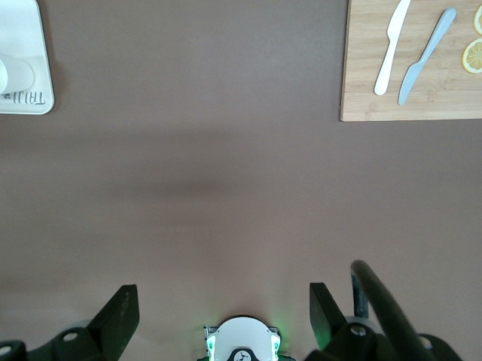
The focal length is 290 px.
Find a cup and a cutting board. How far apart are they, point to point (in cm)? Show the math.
Cup: at (16, 71), depth: about 50.7 cm
Cutting board: at (446, 90), depth: about 55.6 cm
Gap in the image plane: about 79.0 cm
Depth gap = 55.6 - 50.7 = 4.9 cm
Straight-line distance = sqrt(gap in the image plane^2 + depth gap^2) = sqrt(79.0^2 + 4.9^2) = 79.2 cm
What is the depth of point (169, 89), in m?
0.565
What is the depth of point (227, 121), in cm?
58.4
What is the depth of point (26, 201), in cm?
63.9
